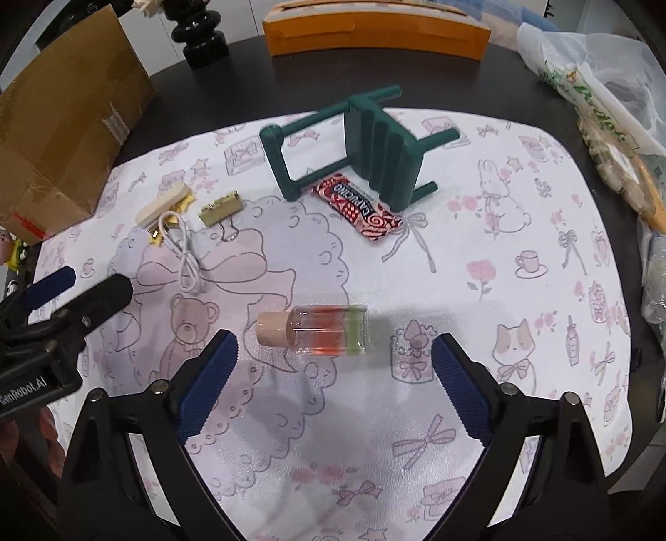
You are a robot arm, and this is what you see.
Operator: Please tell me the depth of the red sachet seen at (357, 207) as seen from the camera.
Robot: about 6.4 inches
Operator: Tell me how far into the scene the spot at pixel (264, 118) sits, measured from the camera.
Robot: about 8.7 inches
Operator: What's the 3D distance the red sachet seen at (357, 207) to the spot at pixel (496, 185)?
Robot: about 4.9 inches
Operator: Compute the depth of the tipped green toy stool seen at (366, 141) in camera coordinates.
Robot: about 5.7 inches
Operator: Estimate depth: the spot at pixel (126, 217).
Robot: about 7.7 inches
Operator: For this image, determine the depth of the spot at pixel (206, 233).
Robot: about 7.0 inches
